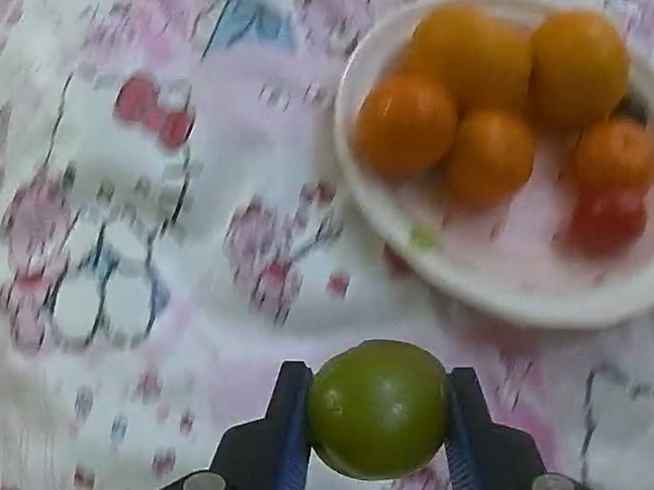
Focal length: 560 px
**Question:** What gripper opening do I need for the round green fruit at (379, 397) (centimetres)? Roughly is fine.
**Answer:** Roughly 3 centimeters.

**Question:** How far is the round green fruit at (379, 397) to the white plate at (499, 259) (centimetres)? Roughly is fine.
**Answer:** Roughly 16 centimeters.

